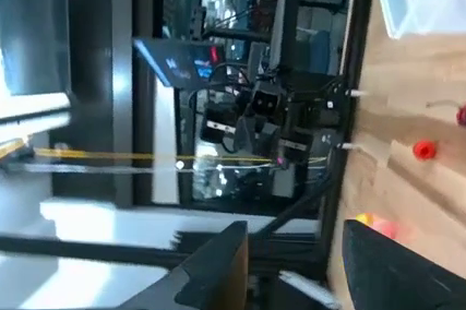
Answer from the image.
With respect to the gripper tips, the lateral displacement of the tupperware located at (446, 2) is 15.2 cm right.
To line the gripper up with the tupperware located at (446, 2) in its own frame, it must move 9.0 cm up.
Only counting the approach direction, the tupperware located at (446, 2) is forward of the fingertip plane by 25.8 cm.
